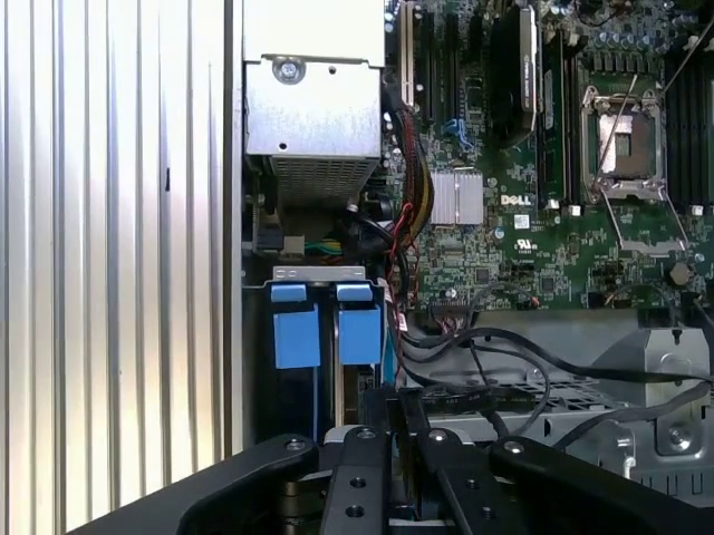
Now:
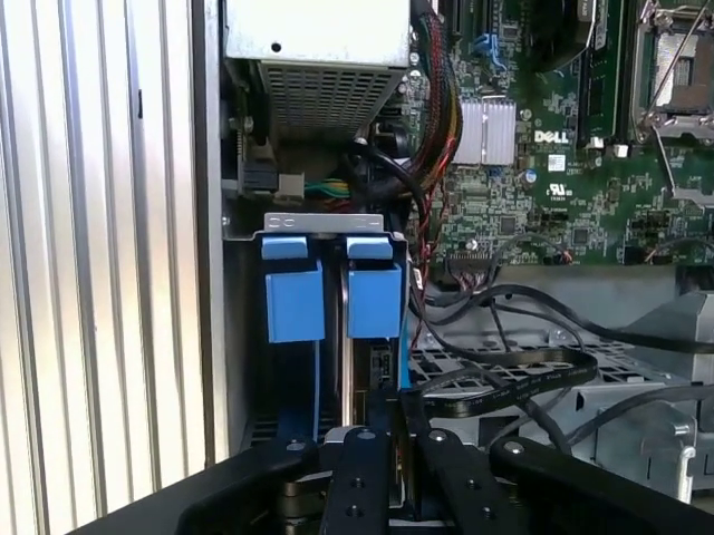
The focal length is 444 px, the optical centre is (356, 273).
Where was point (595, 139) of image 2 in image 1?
[551, 201]
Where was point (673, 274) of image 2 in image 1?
[635, 317]
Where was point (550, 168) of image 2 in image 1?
[516, 226]
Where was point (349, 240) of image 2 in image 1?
[338, 286]
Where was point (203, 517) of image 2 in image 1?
on the gripper
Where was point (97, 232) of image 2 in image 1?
[127, 286]
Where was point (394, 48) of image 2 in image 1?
[369, 144]
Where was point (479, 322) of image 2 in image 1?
[461, 362]
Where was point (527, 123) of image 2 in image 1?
[493, 189]
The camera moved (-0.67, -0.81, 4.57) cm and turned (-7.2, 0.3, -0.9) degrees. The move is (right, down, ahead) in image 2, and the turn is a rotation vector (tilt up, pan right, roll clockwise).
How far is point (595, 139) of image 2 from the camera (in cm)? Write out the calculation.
In image 1: (551, 201)
Lens distortion: small
Without the rotation = (551, 201) rotated by (7.2, -0.3, 0.9) degrees = (555, 146)
Disparity in x = 555 - 595 = -40 px
Pixels from centre = 555 - 356 = 199 px
Depth = (focal length × move right - pixels from centre × move ahead) / disparity = (444 × (-0.67) - 199 × 4.57) / (-40) = (-297.48 - 909.43) / (-40) = -1206.91 / (-40) = 30.2 cm
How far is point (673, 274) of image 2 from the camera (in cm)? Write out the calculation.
In image 1: (635, 317)
Lens distortion: small
Without the rotation = (635, 317) rotated by (7.2, -0.3, 0.9) degrees = (630, 265)
Disparity in x = 630 - 673 = -43 px
Pixels from centre = 630 - 356 = 274 px
Depth = (focal length × move right - pixels from centre × move ahead) / disparity = (444 × (-0.67) - 274 × 4.57) / (-43) = (-297.48 - 1252.18) / (-43) = -1549.66 / (-43) = 36.0 cm
